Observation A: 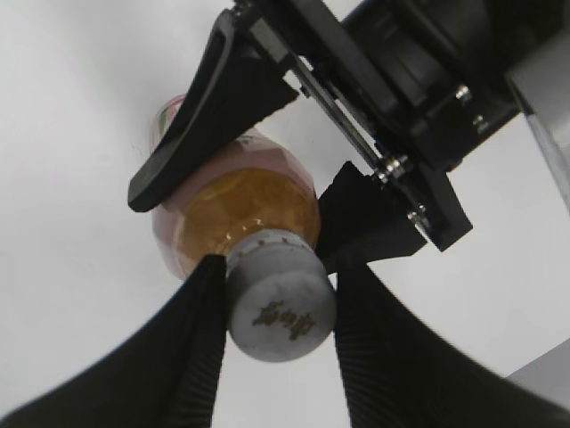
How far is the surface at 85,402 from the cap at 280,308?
It comes to 0.057 meters.

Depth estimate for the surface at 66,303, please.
I'd say 0.327 meters.

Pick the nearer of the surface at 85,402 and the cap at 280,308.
Going with the surface at 85,402.

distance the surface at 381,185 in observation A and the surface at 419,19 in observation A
roughly 0.074 meters

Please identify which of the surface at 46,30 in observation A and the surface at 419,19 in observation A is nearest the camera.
The surface at 419,19 in observation A is the nearer one.

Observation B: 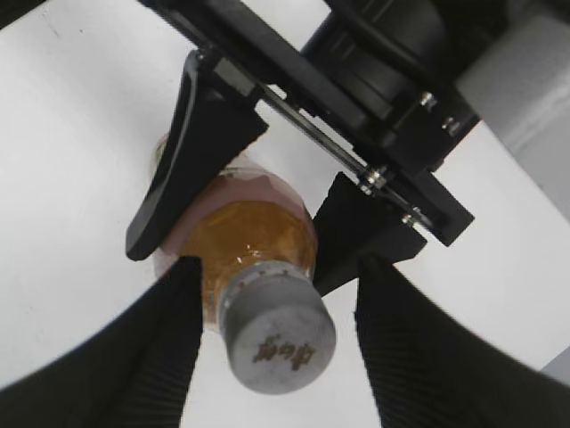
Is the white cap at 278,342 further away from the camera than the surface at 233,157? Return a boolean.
False

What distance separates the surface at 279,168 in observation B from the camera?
It's roughly 0.345 meters from the lens.

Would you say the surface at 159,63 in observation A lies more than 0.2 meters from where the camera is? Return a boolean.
True

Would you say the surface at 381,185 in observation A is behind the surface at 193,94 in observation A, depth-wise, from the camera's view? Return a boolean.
True

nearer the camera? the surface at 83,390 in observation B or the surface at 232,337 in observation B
The surface at 83,390 in observation B, I think.

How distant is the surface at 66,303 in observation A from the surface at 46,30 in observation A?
Best guess: 0.190 meters.

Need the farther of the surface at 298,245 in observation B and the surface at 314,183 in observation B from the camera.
Looks like the surface at 314,183 in observation B.

